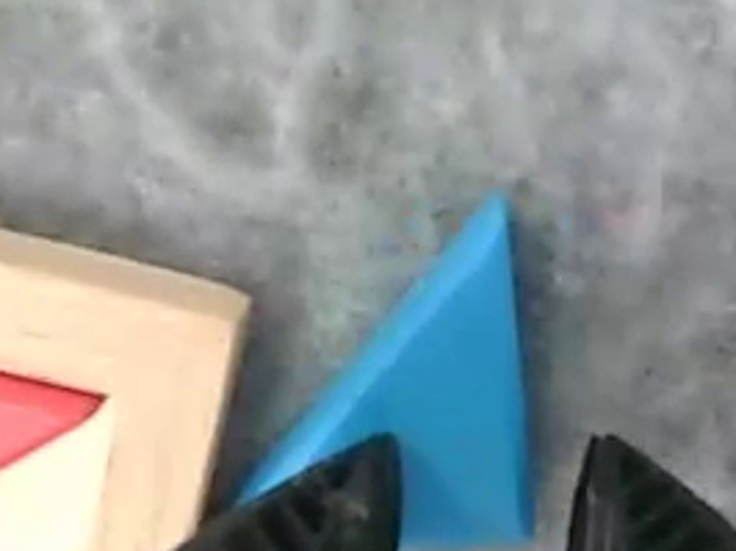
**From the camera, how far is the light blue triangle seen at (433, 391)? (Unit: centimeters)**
approx. 11.8 cm

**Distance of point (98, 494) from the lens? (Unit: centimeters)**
approx. 12.8 cm

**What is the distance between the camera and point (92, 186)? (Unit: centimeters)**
approx. 12.2 cm

